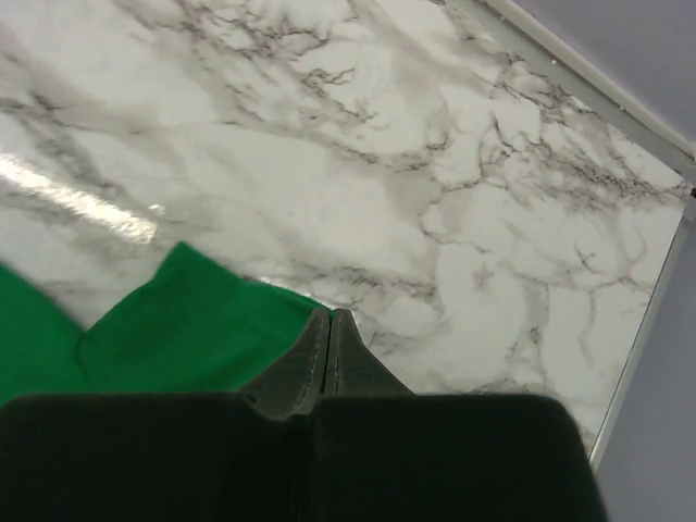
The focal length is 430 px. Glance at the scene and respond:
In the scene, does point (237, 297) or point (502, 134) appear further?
point (502, 134)

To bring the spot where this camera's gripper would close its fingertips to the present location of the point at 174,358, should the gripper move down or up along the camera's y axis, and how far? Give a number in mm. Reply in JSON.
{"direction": "down", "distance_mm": 34}

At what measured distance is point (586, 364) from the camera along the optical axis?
320mm

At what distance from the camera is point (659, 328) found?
0.357 metres

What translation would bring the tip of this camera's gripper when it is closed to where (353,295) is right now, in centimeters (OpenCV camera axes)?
(0.8, 0.1, 12.5)

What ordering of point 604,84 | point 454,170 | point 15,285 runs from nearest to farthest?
1. point 15,285
2. point 454,170
3. point 604,84

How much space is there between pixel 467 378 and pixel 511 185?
14.1cm

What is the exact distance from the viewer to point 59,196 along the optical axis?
23.1 centimetres

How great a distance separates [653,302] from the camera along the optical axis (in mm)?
344

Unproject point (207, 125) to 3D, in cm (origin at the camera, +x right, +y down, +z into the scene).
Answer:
(-8.6, -8.2, 25.3)

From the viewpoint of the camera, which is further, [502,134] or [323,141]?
[502,134]

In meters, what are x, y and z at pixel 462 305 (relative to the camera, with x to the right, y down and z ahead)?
(0.077, 0.029, 0.294)

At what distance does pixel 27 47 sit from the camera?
22.9cm

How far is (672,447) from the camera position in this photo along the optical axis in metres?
0.320

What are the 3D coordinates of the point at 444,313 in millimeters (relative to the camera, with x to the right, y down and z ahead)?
(63, 34, 290)

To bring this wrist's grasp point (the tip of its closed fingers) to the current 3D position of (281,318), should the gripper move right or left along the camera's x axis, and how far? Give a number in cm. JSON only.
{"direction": "left", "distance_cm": 3.6}

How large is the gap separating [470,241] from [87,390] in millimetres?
250

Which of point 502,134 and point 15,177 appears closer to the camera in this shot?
point 15,177

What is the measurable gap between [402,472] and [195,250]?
23.9cm

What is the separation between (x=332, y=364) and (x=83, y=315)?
0.199 m

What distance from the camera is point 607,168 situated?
0.330m

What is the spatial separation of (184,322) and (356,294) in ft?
0.342

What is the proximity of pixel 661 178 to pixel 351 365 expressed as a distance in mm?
367

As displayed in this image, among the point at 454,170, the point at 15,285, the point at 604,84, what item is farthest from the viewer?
the point at 604,84

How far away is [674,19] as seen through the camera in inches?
11.04

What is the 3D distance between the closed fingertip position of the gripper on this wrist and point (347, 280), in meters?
0.125

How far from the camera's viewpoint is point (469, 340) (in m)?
0.295
